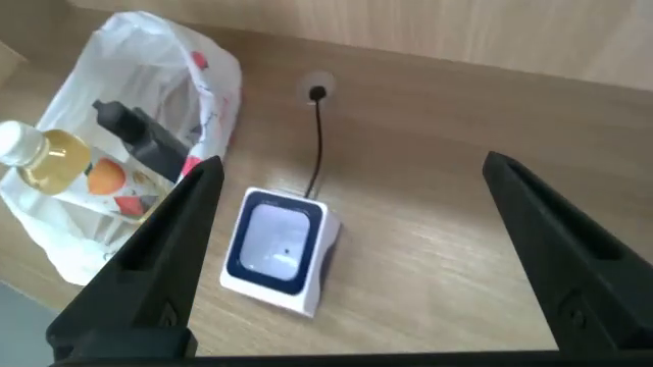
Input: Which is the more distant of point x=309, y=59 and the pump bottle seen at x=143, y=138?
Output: point x=309, y=59
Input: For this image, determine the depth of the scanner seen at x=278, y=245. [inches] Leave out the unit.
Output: 13.2
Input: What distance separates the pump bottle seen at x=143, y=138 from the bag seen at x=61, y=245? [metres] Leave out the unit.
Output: 0.154
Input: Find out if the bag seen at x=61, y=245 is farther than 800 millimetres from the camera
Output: Nope
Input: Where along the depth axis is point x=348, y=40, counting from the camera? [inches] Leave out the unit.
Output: 19.0
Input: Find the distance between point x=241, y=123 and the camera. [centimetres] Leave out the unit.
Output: 47.9
